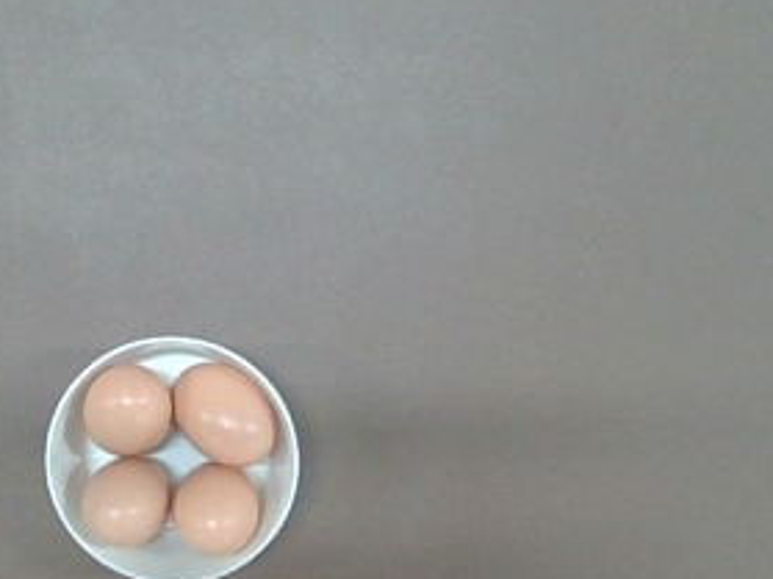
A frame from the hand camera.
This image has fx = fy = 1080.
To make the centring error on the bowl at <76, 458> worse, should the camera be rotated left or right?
Right
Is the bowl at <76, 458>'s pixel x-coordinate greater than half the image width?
No
